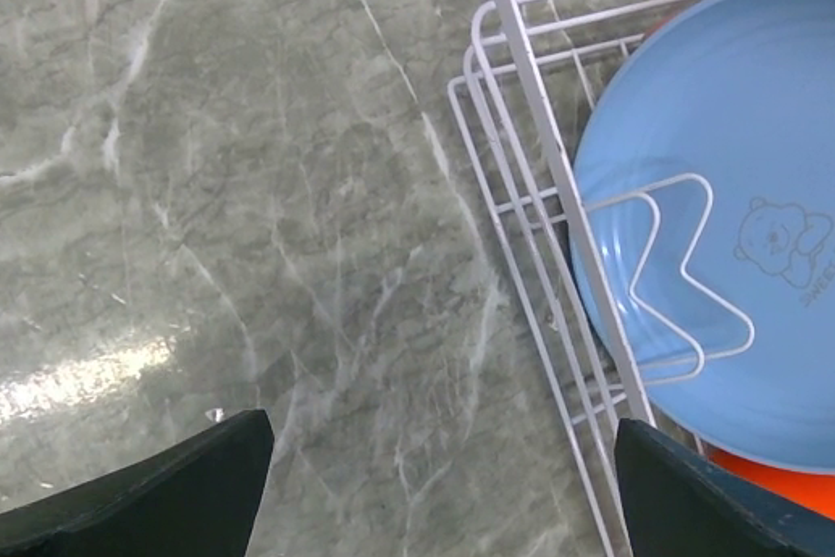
The TCP must translate sideways to align with the rack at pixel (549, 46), by 4.7 centimeters right.
The gap from the gripper tips to the blue plate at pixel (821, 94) is around 20.2 centimeters.
Depth-wise, along the approach, the rack lies in front of the fingers by 26.1 centimeters.
